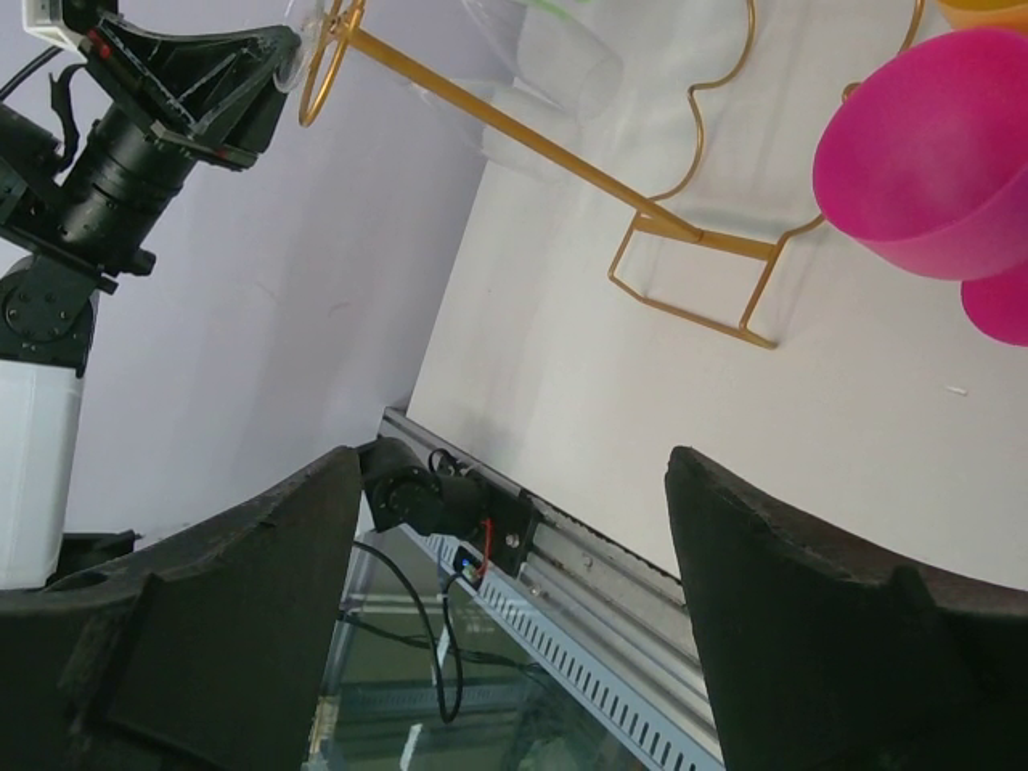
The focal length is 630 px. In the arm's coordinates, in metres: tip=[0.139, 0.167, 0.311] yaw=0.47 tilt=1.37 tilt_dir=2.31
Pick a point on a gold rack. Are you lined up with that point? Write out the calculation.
Gold rack: at (344, 32)
Where the gripper would land if lowered vertically: (973, 540)
Error right in the picture ≈ -0.122 m
Error up in the picture ≈ 0.237 m
Picture right, in the arm's axes = (cos(yaw), sin(yaw)) = (cos(0.47), sin(0.47)) = (0.892, 0.453)
Picture up, in the arm's axes = (-sin(yaw), cos(yaw)) = (-0.453, 0.892)
Move = error right × picture right + error up × picture up = -0.122 × (0.892, 0.453) + 0.237 × (-0.453, 0.892) = (-0.216, 0.156) m
New position = tip + move = (0.139, 0.167) + (-0.216, 0.156) = (-0.077, 0.323) m
Distance to move = √((-0.216)² + 0.156²) = 0.266 m
Lined up (within 0.02 m)? 0.266 ≥ 0.02, so no
